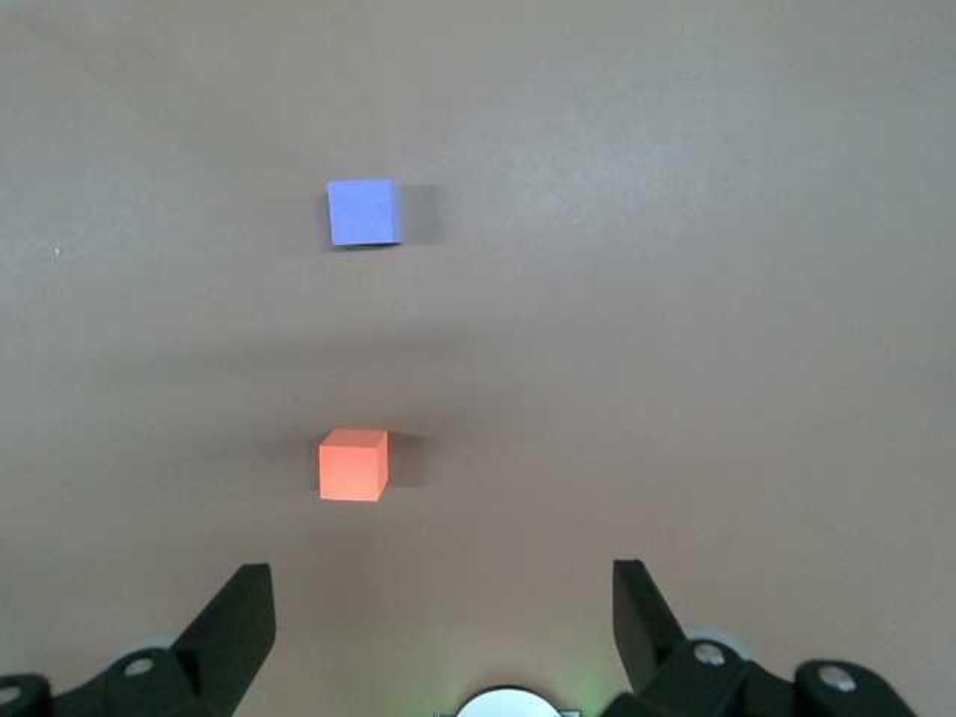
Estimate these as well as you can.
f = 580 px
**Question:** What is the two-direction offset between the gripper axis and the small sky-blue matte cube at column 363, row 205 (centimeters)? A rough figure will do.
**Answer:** 10 to the left and 16 up

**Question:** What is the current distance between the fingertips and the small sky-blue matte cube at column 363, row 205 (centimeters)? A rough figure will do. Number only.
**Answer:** 45

